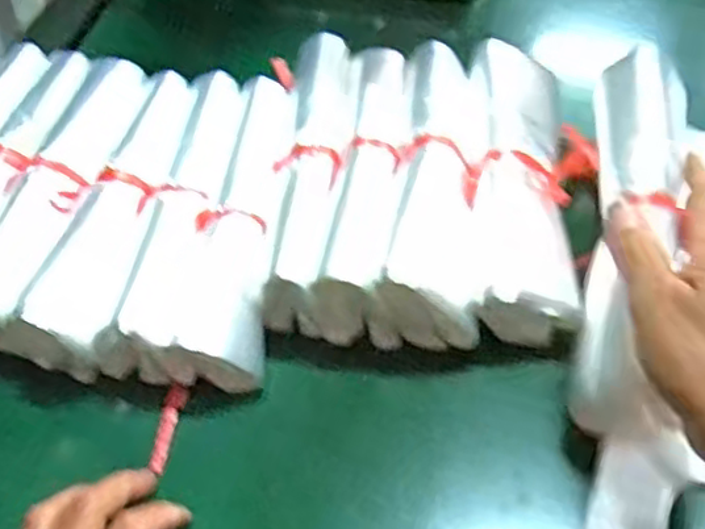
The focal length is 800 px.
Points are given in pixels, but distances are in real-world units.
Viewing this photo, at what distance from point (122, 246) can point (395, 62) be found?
22.4cm

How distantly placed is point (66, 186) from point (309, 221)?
0.502 ft

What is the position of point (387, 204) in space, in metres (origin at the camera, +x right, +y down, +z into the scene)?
(0.019, -0.034, 0.451)

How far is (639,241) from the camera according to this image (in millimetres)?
352

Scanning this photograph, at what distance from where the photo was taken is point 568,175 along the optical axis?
1.615ft

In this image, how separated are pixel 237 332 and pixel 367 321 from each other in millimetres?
73

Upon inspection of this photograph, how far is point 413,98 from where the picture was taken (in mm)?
512

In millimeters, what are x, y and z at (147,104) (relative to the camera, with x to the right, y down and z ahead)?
(-135, -105, 520)

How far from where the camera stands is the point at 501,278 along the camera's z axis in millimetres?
442

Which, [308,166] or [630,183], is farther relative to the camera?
[308,166]

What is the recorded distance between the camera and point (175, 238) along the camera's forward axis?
0.461m

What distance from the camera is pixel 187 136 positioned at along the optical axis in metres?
0.508

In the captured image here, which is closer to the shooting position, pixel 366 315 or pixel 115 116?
pixel 366 315

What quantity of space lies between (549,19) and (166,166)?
0.458m

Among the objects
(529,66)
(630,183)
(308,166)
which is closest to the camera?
(630,183)

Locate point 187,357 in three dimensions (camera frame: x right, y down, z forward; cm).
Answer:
(-9.0, 5.0, 43.8)

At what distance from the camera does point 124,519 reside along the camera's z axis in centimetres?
38.7

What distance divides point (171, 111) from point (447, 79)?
7.13 inches

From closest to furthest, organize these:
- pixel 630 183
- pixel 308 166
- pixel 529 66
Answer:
pixel 630 183 → pixel 308 166 → pixel 529 66

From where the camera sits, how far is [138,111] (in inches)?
20.39

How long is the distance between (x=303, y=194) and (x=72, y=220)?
0.136 metres

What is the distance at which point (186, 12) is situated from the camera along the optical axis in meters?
0.736

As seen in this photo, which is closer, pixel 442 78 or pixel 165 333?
pixel 165 333
